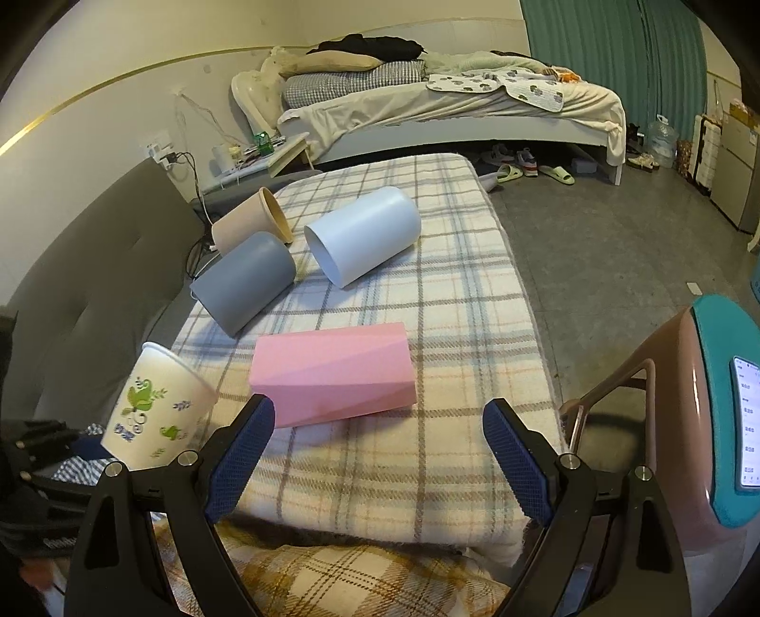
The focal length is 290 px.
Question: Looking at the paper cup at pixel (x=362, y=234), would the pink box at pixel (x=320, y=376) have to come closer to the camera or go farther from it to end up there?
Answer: farther

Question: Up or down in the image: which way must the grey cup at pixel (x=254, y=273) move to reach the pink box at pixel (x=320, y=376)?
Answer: down

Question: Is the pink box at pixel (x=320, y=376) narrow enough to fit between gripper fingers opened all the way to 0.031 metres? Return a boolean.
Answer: false

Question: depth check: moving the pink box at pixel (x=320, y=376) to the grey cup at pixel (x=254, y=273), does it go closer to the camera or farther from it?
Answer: farther

